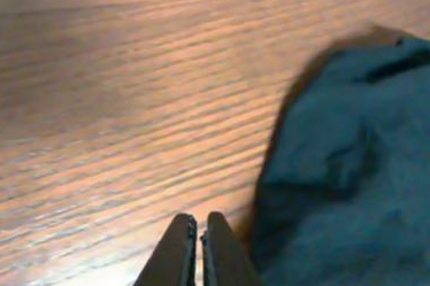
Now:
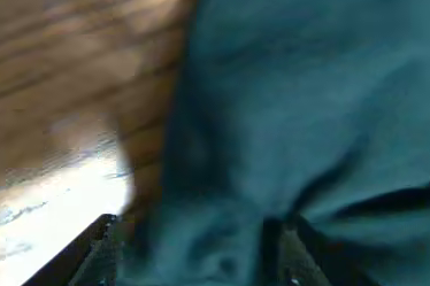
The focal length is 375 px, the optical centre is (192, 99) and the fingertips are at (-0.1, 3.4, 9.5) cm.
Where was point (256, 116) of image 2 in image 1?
[296, 232]
